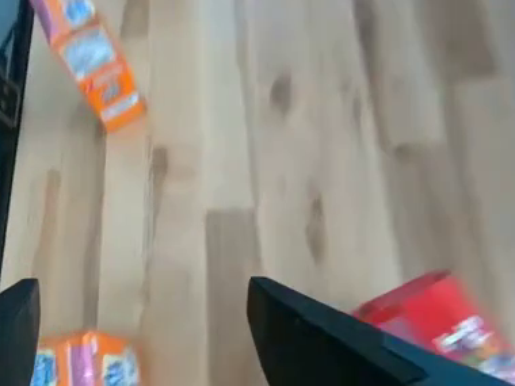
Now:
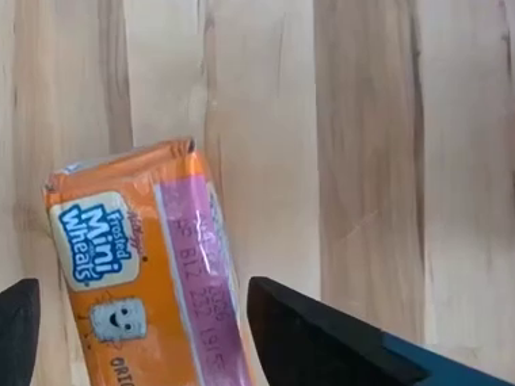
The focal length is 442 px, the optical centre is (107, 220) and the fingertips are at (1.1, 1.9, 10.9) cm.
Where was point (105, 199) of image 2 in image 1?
[47, 351]
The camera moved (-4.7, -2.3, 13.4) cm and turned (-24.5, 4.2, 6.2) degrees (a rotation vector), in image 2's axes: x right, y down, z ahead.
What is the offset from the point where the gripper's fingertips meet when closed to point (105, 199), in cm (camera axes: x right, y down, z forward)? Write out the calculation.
Same point in image 1: (47, 351)
Lens distortion: small
With the camera's turn undone = (47, 351) rotated by (24.5, -4.2, -6.2) degrees = (20, 166)
Disparity in x = 20 − 105 = -85 px
Pixels from centre = 20 − 107 = -87 px
Depth = (focal length × move right − pixels from centre × move ahead) ÷ disparity = (442 × (-4.7) − (-87) × 13.4) ÷ (-85) = (-2077.4 − (-1165.8)) ÷ (-85) = -911.6 ÷ (-85) = 10.7 cm
Right of the camera = (x − centre x) × depth ÷ focal length = (105 − 107) × 10.7 ÷ 442 = 0.0 cm
Down from the camera = (y − centre y) × depth ÷ focal length = (199 − 220) × 10.7 ÷ 442 = -0.5 cm
From the fingertips = (right, down, depth) − fingertips = (0.0, -0.5, 10.7) − (1.1, 1.9, 10.9) = (-1.1, -2.4, -0.2) cm
If I closed now, would that point be between the fingertips? no
